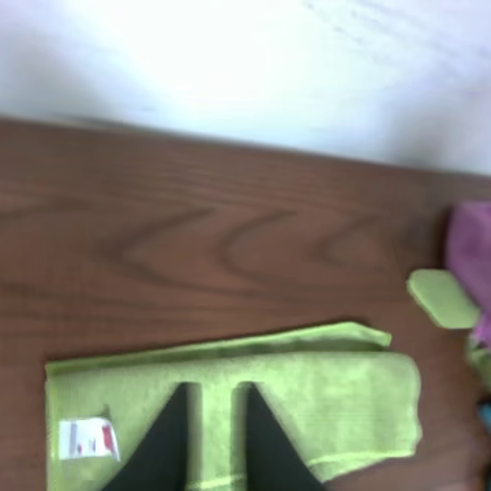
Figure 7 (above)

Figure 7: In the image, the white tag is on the left.
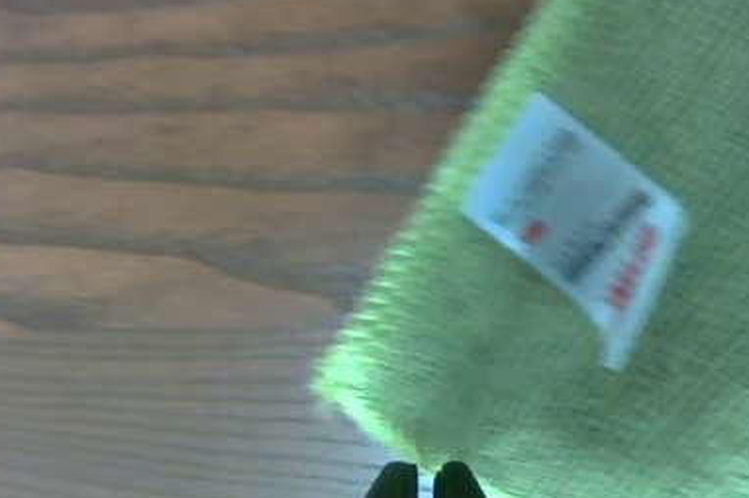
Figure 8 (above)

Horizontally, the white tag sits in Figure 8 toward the right.
